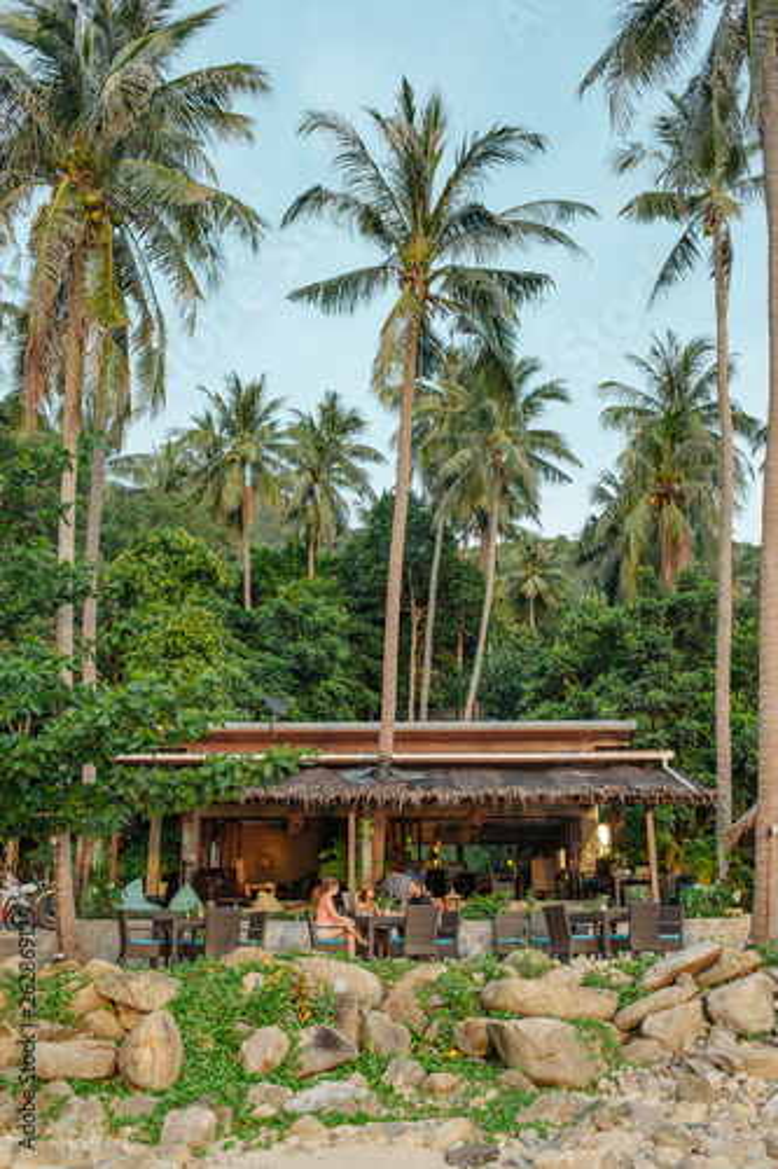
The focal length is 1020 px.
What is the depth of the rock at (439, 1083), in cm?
858.6
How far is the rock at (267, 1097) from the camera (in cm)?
825.8
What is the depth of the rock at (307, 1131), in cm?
771.9
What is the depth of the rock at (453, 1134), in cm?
756.6
